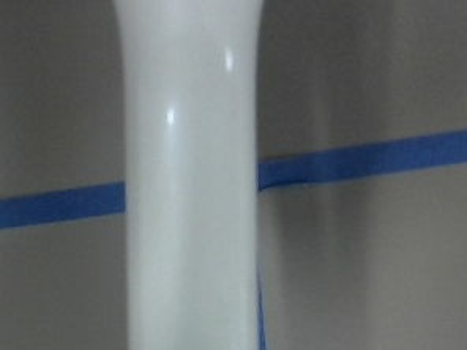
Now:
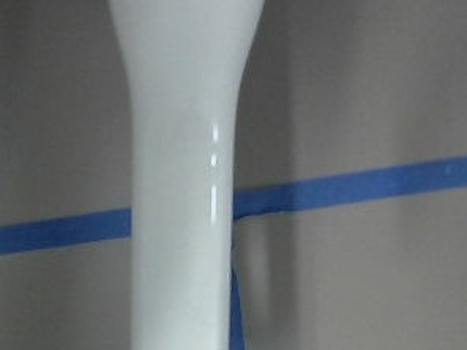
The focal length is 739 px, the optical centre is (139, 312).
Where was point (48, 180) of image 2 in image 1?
[55, 149]
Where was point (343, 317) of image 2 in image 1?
[368, 298]
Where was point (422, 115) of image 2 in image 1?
[458, 79]
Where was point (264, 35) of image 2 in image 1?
out of view
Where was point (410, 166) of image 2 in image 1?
[444, 134]
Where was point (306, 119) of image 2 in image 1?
[333, 82]
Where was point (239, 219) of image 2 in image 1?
[258, 192]
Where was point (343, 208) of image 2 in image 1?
[370, 181]
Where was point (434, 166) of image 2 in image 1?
out of view
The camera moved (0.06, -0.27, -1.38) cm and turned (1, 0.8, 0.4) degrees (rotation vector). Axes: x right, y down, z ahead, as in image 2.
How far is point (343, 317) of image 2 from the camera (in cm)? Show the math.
Match in image 1: (368, 298)
Lens distortion: small
Corrected for the turn = (368, 298) rotated by (-1, -0.8, -0.4) degrees = (357, 309)
Shift in x = 357 - 343 = 14 px
Pixels from centre = 357 - 139 = 218 px
Depth = (focal length × move right - pixels from centre × move ahead) / shift = (739 × 0.06 - 218 × (-1.38)) / 14 = (44.34 - (-300.84)) / 14 = 345.18 / 14 = 24.7 cm
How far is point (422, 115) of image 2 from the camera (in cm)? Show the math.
Match in image 1: (458, 79)
Lens distortion: small
Corrected for the turn = (458, 79) rotated by (-1, -0.8, -0.4) degrees = (443, 92)
Shift in y = 92 - 115 = -23 px
Pixels from centre = 92 - 312 = -220 px
Depth = (focal length × move down - pixels from centre × move ahead) / shift = (739 × (-0.27) - (-220) × (-1.38)) / (-23) = (-199.53 - 303.6) / (-23) = -503.13 / (-23) = 21.9 cm
